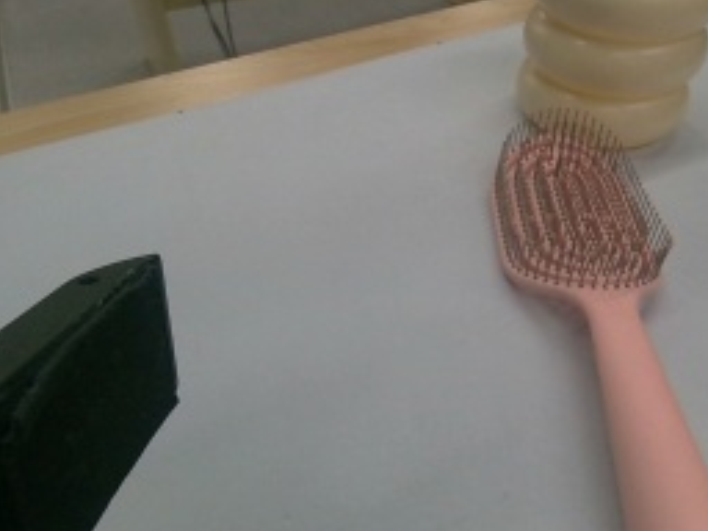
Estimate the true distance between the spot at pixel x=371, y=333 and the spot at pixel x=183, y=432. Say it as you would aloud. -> eight centimetres
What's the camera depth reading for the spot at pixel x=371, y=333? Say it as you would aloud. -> twenty-six centimetres
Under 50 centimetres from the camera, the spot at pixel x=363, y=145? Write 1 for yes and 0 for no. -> 1
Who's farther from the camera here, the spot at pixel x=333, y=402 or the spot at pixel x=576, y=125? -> the spot at pixel x=576, y=125
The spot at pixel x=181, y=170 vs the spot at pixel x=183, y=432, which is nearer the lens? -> the spot at pixel x=183, y=432
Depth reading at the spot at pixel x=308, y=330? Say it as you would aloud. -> twenty-six centimetres
